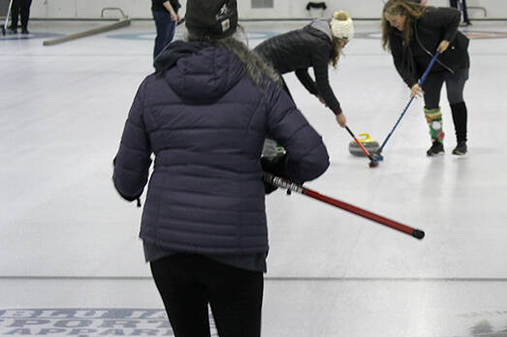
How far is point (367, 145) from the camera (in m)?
10.586
